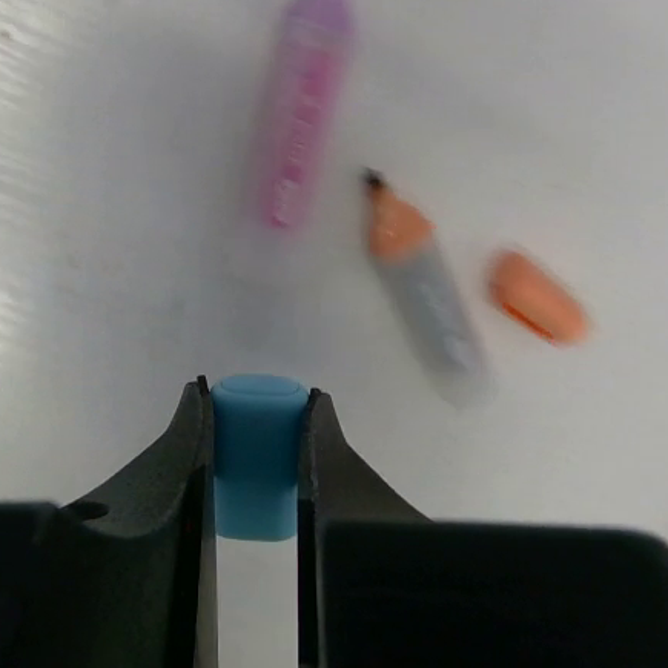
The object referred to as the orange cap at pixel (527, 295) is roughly 4 centimetres long.
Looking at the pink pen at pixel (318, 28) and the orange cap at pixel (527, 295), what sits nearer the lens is the pink pen.
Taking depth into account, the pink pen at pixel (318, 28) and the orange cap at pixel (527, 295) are 12 centimetres apart.
